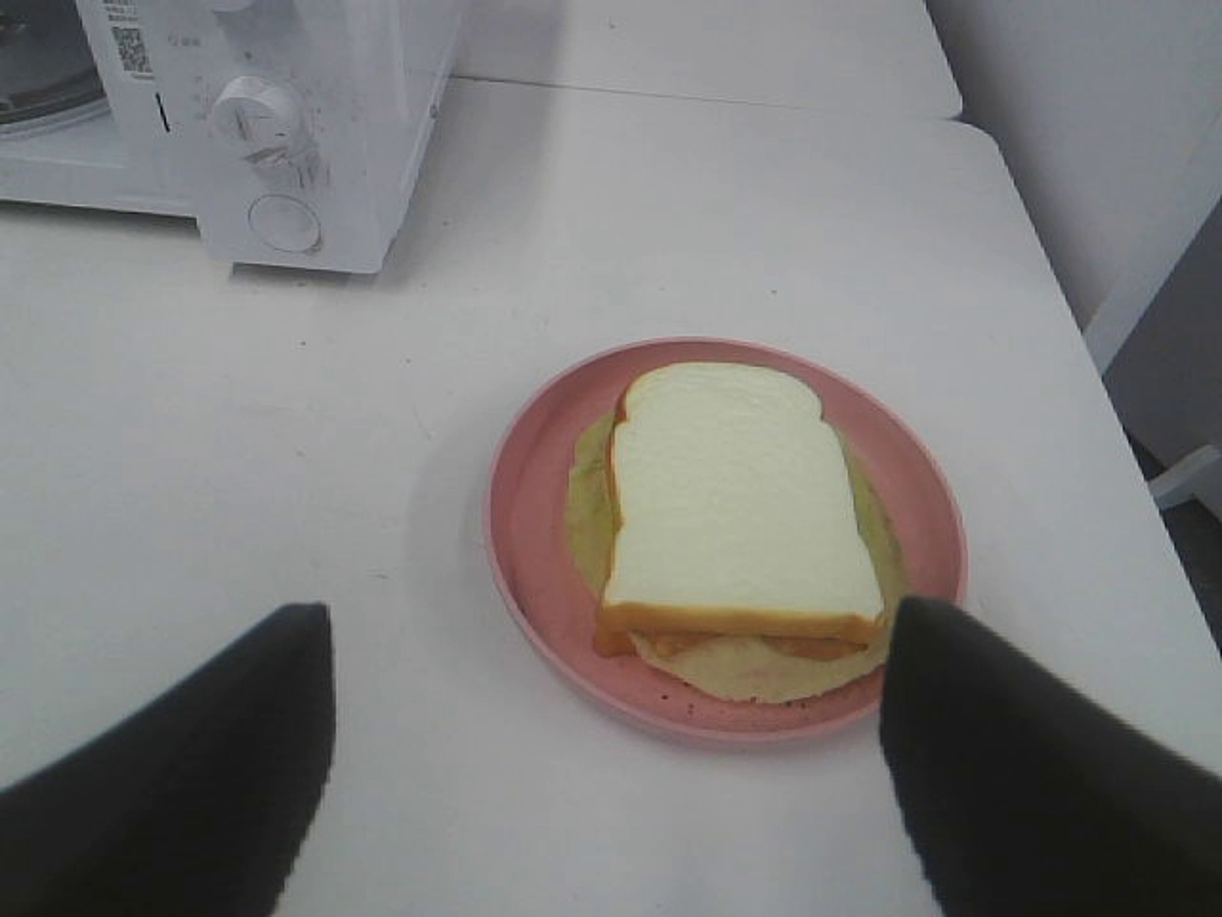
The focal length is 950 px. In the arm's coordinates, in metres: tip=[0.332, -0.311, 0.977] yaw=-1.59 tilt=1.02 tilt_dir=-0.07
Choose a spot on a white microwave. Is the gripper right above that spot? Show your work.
White microwave: at (264, 119)
Where the gripper would land: below the image
Gap right in the image ≈ -0.137 m
Gap up in the image ≈ 0.323 m
Image right, in the arm's axes = (cos(yaw), sin(yaw)) = (cos(-1.59), sin(-1.59)) = (-0.019, -1.000)
Image up, in the arm's axes = (-sin(yaw), cos(yaw)) = (1.000, -0.019)
Move = gap right · image right + gap up · image up = -0.137 · (-0.019, -1.000) + 0.323 · (1.000, -0.019) = (0.326, 0.131) m
New position = tip + move = (0.332, -0.311) + (0.326, 0.131) = (0.658, -0.180) m
Length of the move = √(0.326² + 0.131²) = 0.351 m
Lined up (within 0.02 m)? 0.351 ≥ 0.02, so no
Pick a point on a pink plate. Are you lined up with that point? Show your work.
Pink plate: at (548, 602)
Where the gripper would land: below the image
Gap right in the image ≈ -0.001 m
Gap up in the image ≈ 0.139 m
Image right, in the arm's axes = (cos(yaw), sin(yaw)) = (cos(-1.59), sin(-1.59)) = (-0.019, -1.000)
Image up, in the arm's axes = (-sin(yaw), cos(yaw)) = (1.000, -0.019)
Move = gap right · image right + gap up · image up = -0.001 · (-0.019, -1.000) + 0.139 · (1.000, -0.019) = (0.139, -0.002) m
New position = tip + move = (0.332, -0.311) + (0.139, -0.002) = (0.471, -0.313) m
Length of the move = √(0.139² + (-0.002)²) = 0.139 m
Lined up (within 0.02 m)? 0.139 ≥ 0.02, so no
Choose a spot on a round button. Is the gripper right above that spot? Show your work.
Round button: at (281, 220)
Where the gripper would land: below the image
Gap right in the image ≈ -0.144 m
Gap up in the image ≈ 0.335 m
Image right, in the arm's axes = (cos(yaw), sin(yaw)) = (cos(-1.59), sin(-1.59)) = (-0.019, -1.000)
Image up, in the arm's axes = (-sin(yaw), cos(yaw)) = (1.000, -0.019)
Move = gap right · image right + gap up · image up = -0.144 · (-0.019, -1.000) + 0.335 · (1.000, -0.019) = (0.338, 0.138) m
New position = tip + move = (0.332, -0.311) + (0.338, 0.138) = (0.670, -0.173) m
Length of the move = √(0.338² + 0.138²) = 0.365 m
Lined up (within 0.02 m)? 0.365 ≥ 0.02, so no
